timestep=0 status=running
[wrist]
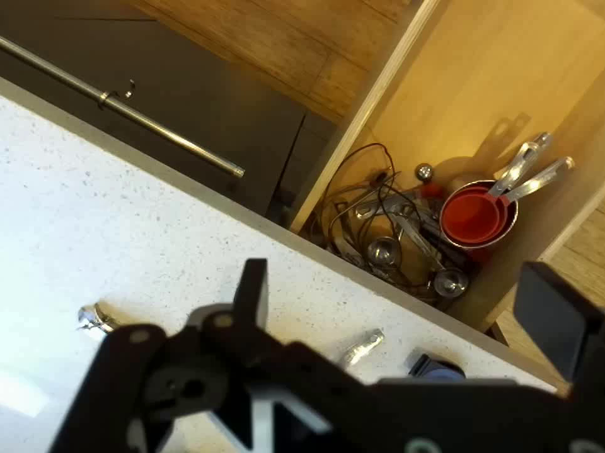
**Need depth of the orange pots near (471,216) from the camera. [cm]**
From the lens, the orange pots near (471,216) is about 55.1 cm away.

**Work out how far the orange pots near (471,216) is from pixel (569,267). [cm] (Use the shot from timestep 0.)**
The real-world distance between the orange pots near (471,216) and pixel (569,267) is approximately 102.0 cm.

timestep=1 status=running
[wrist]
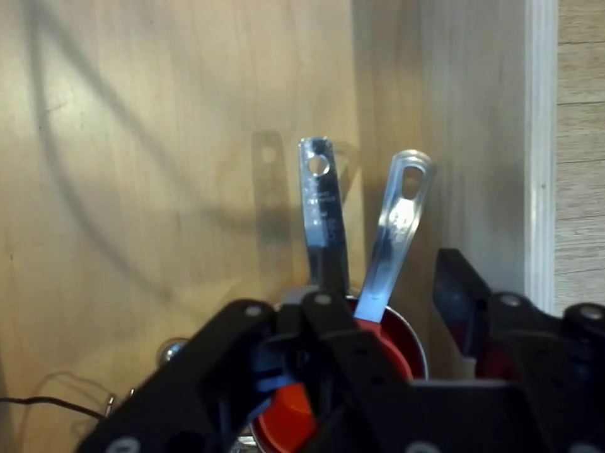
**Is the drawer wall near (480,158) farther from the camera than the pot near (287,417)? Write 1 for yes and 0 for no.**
0

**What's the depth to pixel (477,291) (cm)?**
The depth of pixel (477,291) is 13.4 cm.

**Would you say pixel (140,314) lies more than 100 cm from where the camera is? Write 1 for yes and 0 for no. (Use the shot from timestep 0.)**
0

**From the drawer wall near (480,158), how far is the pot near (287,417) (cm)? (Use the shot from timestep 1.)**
The Euclidean distance from the drawer wall near (480,158) to the pot near (287,417) measures 14.6 cm.

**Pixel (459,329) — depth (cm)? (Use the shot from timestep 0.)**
The estimated depth of pixel (459,329) from the camera is 49.0 cm.

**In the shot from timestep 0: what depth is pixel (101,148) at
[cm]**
The depth of pixel (101,148) is 42.4 cm.

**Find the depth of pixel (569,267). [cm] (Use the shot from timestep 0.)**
Pixel (569,267) is at a depth of 137.0 cm.

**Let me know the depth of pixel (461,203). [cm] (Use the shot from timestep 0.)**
Pixel (461,203) appears at a camera distance of 54.4 cm.

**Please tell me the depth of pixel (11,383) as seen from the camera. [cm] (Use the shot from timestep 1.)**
Pixel (11,383) has a depth from the camera of 22.9 cm.

